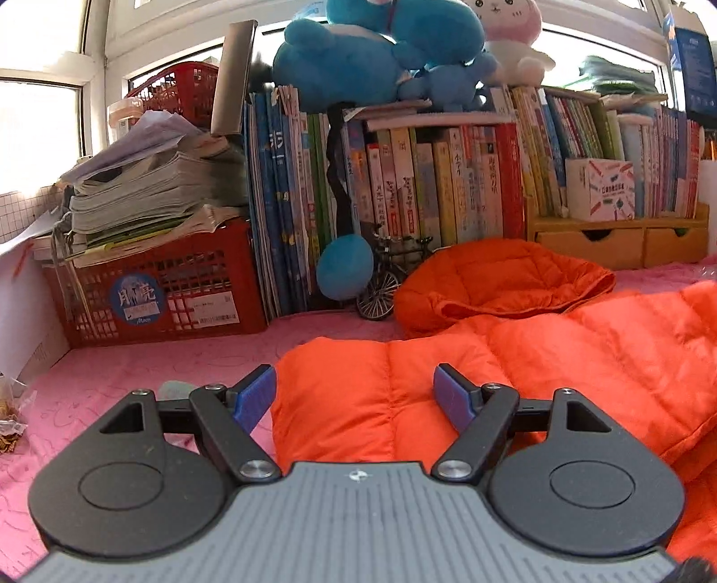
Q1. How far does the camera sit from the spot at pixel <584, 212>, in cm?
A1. 39.9cm

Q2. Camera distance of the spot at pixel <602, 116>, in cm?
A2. 40.0cm

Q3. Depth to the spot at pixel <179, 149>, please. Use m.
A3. 0.315m

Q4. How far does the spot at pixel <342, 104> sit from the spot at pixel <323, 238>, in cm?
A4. 17.2cm

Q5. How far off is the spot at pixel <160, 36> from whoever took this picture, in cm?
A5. 43.2cm

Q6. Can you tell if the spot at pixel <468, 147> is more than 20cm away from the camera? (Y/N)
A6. Y

